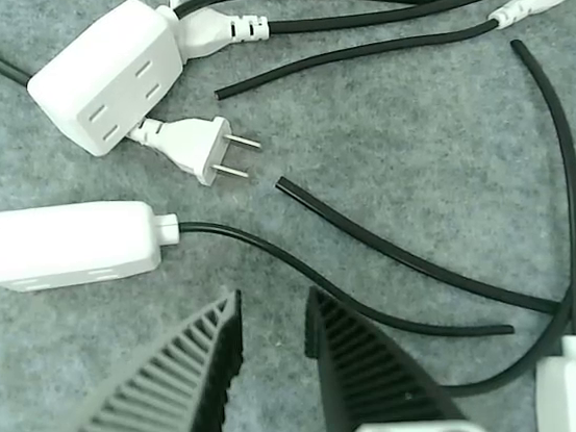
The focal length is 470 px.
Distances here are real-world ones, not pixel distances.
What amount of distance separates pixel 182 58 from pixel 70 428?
15.0 cm

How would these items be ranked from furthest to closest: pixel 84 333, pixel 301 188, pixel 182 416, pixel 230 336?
pixel 301 188
pixel 84 333
pixel 230 336
pixel 182 416

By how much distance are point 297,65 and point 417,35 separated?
0.059m

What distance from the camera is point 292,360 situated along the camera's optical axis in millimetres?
167

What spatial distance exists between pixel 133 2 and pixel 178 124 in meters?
0.043

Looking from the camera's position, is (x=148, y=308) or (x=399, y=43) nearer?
(x=148, y=308)

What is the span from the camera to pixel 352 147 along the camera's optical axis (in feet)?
0.635

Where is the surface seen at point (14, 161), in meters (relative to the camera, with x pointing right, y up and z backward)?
(-0.103, 0.020, -0.179)

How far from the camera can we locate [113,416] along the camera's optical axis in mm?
82

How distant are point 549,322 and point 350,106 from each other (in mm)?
115

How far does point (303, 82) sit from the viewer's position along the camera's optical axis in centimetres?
20.0

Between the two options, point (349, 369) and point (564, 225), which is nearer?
point (349, 369)

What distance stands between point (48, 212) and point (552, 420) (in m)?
0.177

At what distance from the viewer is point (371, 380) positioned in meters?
0.096

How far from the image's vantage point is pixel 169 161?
18.4 cm

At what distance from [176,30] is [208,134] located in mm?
44

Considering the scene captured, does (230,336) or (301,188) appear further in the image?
(301,188)

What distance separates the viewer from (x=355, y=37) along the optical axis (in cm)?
20.9

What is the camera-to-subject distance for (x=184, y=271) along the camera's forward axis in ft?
0.565

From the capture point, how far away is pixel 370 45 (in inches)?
8.00

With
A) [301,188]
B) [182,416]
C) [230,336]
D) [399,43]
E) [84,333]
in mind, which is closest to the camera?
[182,416]

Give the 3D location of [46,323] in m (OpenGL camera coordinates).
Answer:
(-0.084, -0.037, -0.163)

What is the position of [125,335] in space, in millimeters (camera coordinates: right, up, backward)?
(-57, -42, -164)
